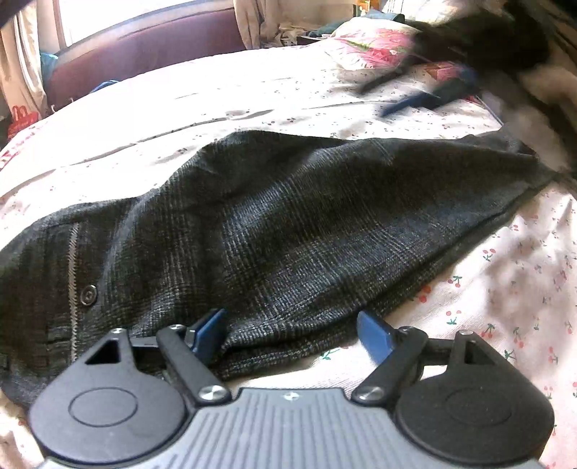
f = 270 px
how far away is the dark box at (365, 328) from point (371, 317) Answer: no dark box in this image
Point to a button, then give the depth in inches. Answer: (88, 294), 5.6 inches
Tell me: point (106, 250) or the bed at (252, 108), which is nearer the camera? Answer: point (106, 250)
